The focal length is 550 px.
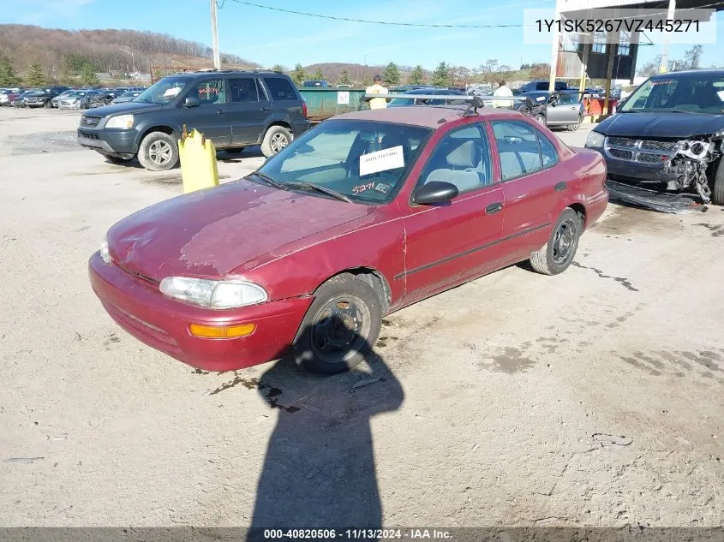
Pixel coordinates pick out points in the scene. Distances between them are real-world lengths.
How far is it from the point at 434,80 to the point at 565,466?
52524 millimetres

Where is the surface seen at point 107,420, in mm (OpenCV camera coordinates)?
(-1413, 833, 3041)

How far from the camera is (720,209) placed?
811cm

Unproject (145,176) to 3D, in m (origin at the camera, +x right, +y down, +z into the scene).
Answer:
(-4.06, -1.76, 10.25)

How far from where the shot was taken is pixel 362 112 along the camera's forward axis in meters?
4.66

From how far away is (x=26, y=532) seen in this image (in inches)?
90.4

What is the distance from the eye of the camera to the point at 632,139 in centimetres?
785

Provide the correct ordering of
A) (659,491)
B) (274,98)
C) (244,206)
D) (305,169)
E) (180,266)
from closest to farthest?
1. (659,491)
2. (180,266)
3. (244,206)
4. (305,169)
5. (274,98)

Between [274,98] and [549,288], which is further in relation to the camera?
[274,98]

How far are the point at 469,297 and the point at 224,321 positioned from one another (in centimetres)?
255

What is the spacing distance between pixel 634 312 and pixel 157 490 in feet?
12.6

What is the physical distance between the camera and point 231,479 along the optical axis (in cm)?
262

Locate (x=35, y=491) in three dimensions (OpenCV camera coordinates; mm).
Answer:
(-1500, 1016, 2516)

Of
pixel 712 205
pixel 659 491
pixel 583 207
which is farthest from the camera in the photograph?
pixel 712 205

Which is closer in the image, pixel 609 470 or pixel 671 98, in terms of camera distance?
pixel 609 470

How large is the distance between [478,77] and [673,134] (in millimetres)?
59867

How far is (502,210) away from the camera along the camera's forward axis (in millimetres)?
4344

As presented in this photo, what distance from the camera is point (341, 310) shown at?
3443 mm

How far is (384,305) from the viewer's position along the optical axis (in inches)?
145

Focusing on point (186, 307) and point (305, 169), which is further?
point (305, 169)

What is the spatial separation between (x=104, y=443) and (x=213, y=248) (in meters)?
1.18

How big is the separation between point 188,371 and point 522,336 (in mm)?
2393

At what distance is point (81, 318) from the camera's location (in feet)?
14.0
